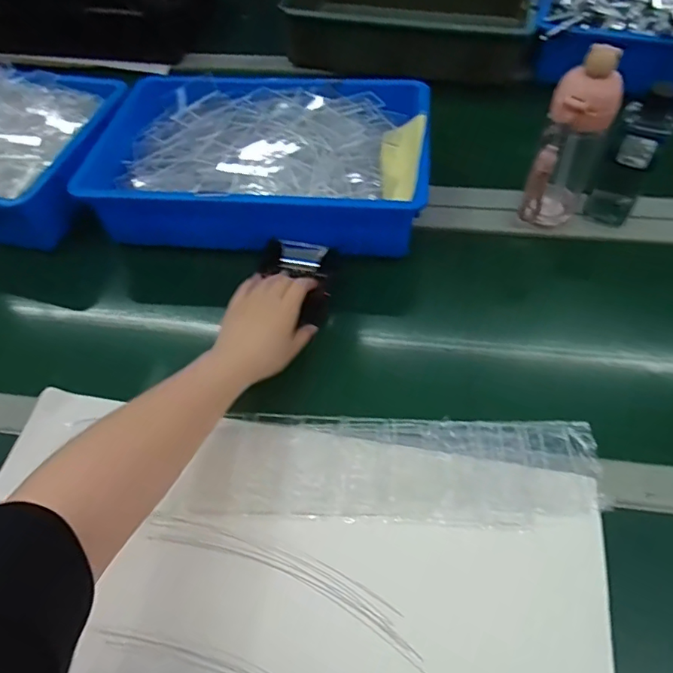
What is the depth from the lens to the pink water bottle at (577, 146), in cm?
56.6
